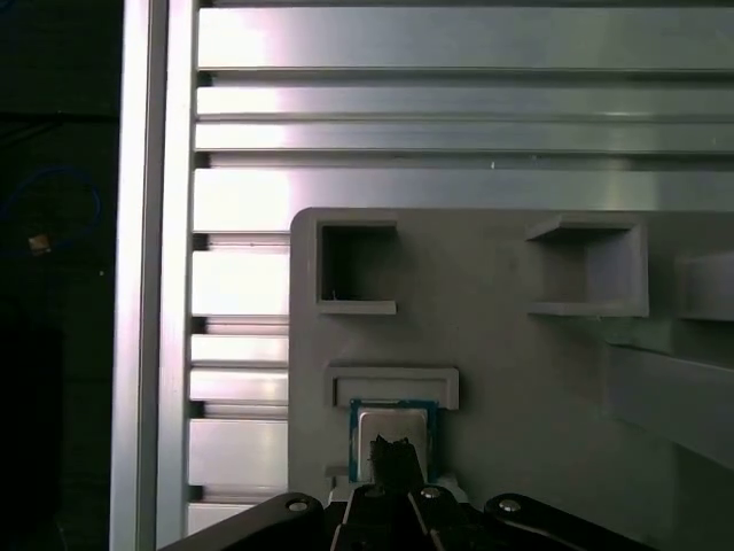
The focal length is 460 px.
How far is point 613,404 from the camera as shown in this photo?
199 millimetres

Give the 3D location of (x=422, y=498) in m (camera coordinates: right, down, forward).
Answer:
(0.013, 0.053, 0.110)

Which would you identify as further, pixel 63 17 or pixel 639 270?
pixel 63 17

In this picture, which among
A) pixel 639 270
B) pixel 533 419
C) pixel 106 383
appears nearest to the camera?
pixel 639 270

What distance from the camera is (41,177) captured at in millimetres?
1099

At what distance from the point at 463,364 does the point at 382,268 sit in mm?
57

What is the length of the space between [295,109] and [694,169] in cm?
19.4

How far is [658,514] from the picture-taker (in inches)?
7.96

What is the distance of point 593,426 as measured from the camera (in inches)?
8.01

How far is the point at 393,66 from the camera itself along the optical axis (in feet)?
0.714

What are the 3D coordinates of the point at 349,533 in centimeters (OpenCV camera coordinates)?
(-0.4, 5.0, 8.9)

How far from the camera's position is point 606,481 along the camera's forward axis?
20.3 cm

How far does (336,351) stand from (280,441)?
0.051m

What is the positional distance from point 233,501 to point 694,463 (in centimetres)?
21.3

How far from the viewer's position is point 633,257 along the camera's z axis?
16.9 cm

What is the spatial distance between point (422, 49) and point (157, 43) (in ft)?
0.428

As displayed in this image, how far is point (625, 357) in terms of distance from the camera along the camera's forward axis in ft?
0.618

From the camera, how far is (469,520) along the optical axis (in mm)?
97

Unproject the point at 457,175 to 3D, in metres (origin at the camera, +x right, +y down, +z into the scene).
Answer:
(0.042, -0.050, 0.215)

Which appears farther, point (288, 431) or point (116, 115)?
point (116, 115)

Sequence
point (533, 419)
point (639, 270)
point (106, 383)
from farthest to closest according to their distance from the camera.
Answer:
point (106, 383)
point (533, 419)
point (639, 270)

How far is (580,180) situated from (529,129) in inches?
1.36
